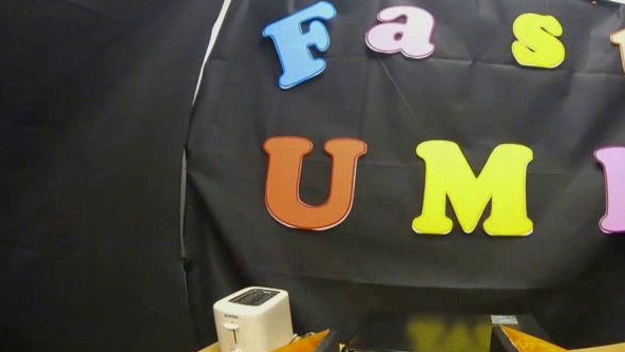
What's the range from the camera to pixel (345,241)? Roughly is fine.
85 cm.
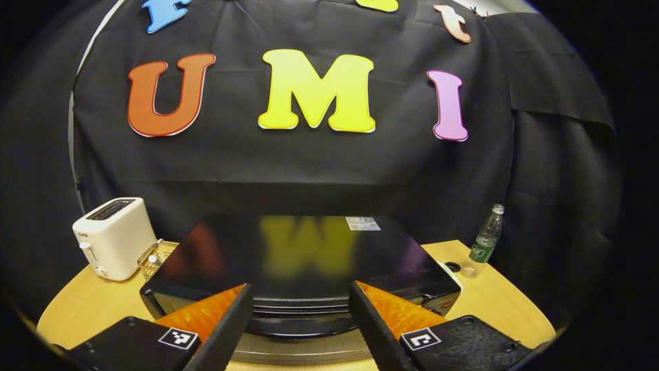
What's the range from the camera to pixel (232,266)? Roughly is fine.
18 cm.
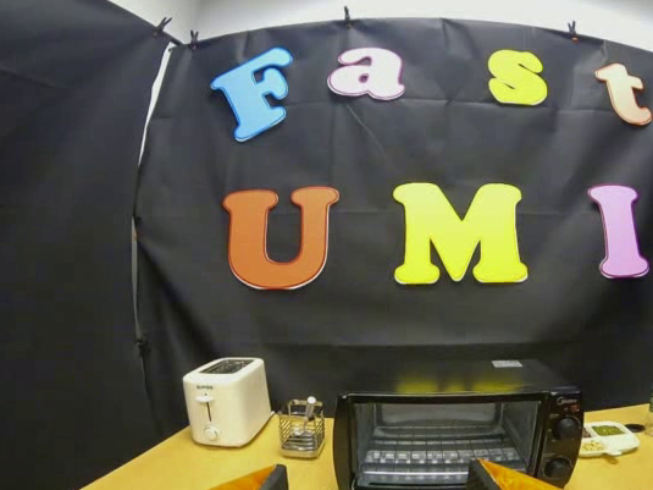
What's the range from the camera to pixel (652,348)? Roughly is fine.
71 cm.
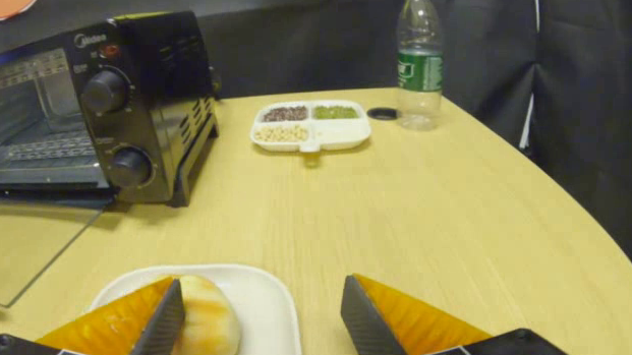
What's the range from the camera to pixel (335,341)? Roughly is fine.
18 cm.
